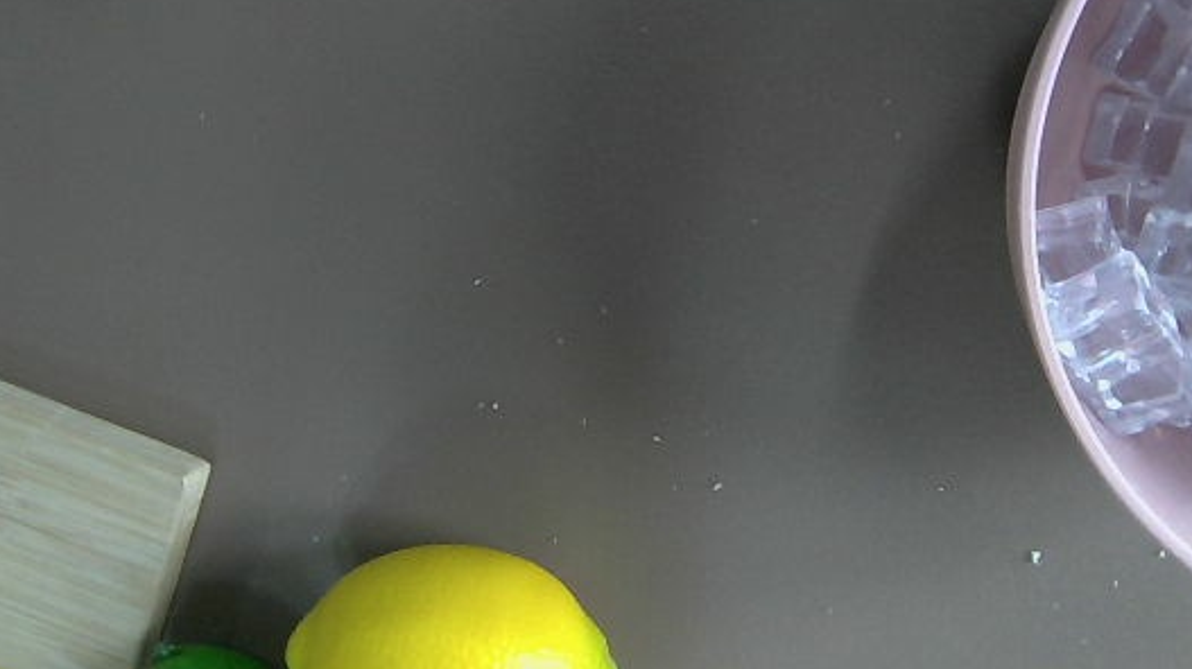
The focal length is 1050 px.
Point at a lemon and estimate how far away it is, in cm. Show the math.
Position in the image: (444, 643)
Edge pixels: (288, 644), (607, 644)
Span in the image = 607 − 288 = 319 px
Actual span ≈ 9.1 cm
Distance = focal length × actual span / span in the image = 1050 × 9.1 / 319 = 30.0 cm
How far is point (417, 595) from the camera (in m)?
0.288
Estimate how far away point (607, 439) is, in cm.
33.0
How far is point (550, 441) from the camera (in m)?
0.331
